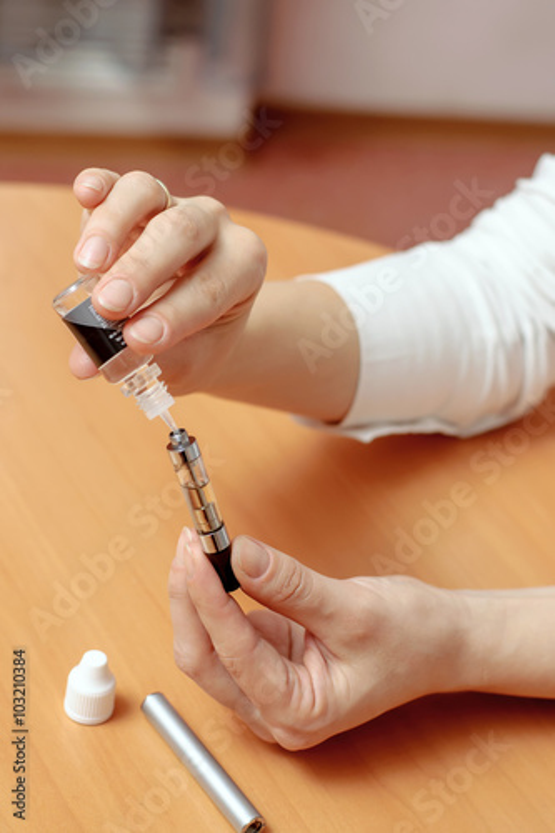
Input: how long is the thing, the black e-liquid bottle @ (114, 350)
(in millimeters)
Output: About 68 millimeters.
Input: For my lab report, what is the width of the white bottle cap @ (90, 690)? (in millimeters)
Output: About 19 millimeters.
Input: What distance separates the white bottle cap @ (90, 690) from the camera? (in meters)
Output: About 0.649 meters.
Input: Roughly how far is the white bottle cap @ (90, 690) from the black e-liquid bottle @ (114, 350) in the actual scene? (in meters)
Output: About 0.137 meters.
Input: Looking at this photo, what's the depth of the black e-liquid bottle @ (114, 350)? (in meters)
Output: About 0.625 meters.
